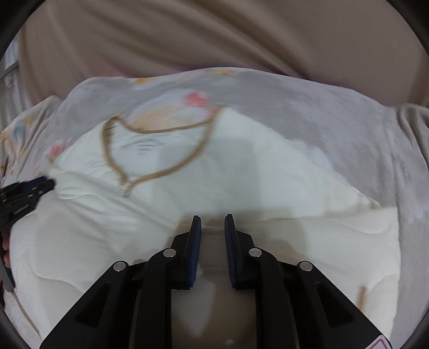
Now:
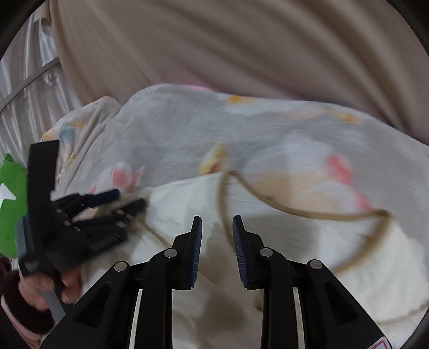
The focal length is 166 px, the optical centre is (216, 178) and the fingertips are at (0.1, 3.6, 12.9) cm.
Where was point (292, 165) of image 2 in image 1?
[160, 105]
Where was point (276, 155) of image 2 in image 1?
[150, 103]
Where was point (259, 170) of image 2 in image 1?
[136, 114]
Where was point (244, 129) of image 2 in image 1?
[141, 97]
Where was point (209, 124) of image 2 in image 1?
[119, 101]
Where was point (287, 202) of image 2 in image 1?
[150, 128]
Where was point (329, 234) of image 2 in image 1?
[176, 138]
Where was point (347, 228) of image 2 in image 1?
[194, 131]
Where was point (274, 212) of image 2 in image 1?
[139, 136]
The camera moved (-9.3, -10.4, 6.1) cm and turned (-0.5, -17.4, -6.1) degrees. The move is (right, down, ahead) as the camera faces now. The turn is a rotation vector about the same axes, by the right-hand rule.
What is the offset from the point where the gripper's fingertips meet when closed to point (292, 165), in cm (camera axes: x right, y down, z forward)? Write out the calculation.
Match in image 1: (160, 105)
Lens distortion: too large to triangulate
Depth by eye ~ 18.2 cm
Right of the camera ~ 9.0 cm
Down from the camera ~ -1.6 cm
Offset = (right, down, depth) - fingertips = (9.0, -1.6, 18.2) - (0.1, 3.6, 12.9) = (8.9, -5.2, 5.3) cm
If I closed now, would that point be between the fingertips? no
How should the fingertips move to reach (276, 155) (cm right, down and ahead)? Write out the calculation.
Match in image 1: (150, 103)
Lens distortion: too large to triangulate
Depth by eye ~ 19.7 cm
Right of the camera ~ 7.4 cm
Down from the camera ~ -2.9 cm
Offset = (right, down, depth) - fingertips = (7.4, -2.9, 19.7) - (0.1, 3.6, 12.9) = (7.3, -6.5, 6.8) cm
If I closed now, would that point be between the fingertips? no
